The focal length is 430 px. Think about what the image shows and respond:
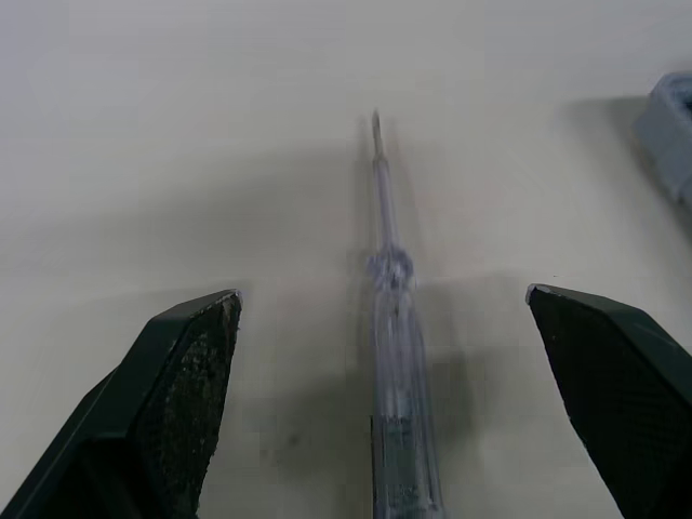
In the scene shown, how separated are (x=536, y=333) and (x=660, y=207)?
0.225 ft

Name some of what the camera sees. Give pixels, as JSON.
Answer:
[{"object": "clear screwdriver", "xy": [397, 356]}]

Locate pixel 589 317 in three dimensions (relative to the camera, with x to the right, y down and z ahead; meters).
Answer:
(0.044, 0.010, 0.077)

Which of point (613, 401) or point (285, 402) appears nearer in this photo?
point (613, 401)

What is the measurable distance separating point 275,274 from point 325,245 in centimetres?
1.8

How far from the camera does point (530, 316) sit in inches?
4.60

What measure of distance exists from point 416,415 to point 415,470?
1.2cm

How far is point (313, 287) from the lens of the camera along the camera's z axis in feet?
0.399

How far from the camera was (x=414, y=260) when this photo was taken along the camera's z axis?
0.405ft

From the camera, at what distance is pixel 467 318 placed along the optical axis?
116mm

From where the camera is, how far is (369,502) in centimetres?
9.3

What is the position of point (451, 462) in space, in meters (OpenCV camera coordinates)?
(0.024, 0.046, 0.097)

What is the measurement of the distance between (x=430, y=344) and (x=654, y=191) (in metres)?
0.098

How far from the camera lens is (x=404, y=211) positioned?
0.437 feet

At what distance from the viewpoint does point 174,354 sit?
0.216 feet

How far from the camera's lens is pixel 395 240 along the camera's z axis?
4.93 inches

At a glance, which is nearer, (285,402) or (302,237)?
(285,402)

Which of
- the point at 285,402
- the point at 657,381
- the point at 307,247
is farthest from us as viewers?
the point at 307,247
